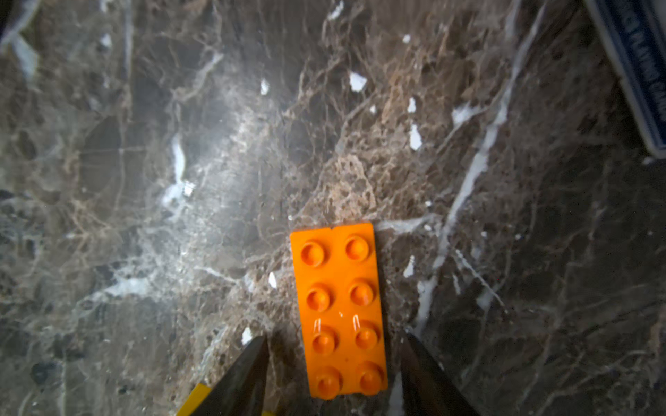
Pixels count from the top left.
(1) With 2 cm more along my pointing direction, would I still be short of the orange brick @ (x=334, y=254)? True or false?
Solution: False
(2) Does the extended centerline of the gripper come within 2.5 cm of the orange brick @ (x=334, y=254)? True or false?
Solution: False
